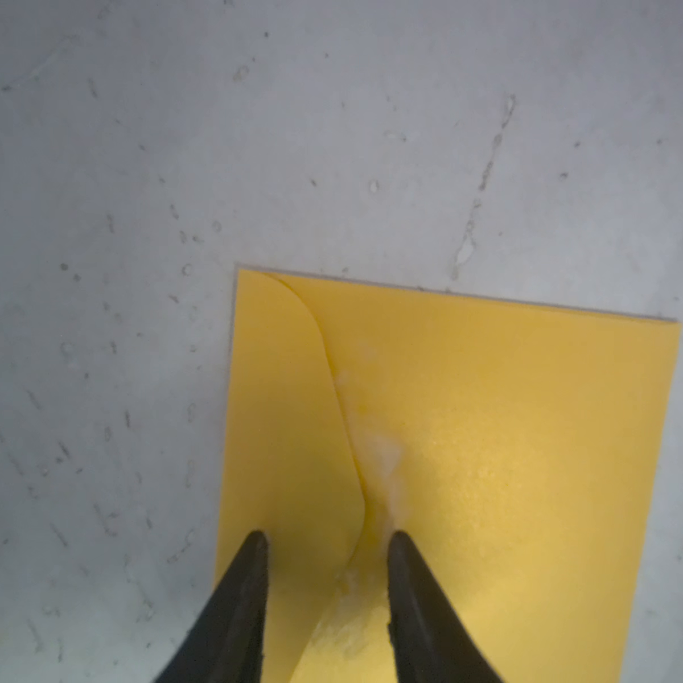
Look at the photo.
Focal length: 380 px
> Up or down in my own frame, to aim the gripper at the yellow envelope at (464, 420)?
The gripper should go up.
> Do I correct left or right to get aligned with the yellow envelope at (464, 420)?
Right!
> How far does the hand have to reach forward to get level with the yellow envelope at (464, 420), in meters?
The yellow envelope at (464, 420): 0.015 m.
